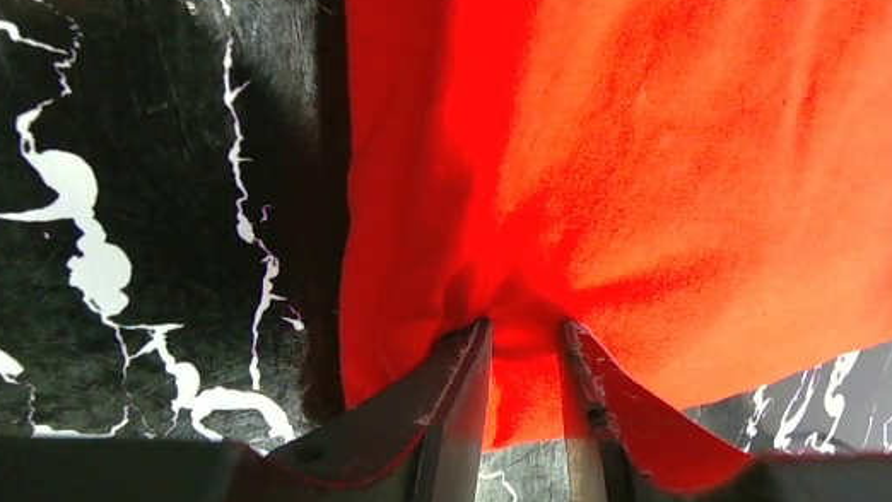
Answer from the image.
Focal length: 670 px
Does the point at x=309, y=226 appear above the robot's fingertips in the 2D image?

yes

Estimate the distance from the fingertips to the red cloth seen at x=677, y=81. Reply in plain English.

approx 0.072 m

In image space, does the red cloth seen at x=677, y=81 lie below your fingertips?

no

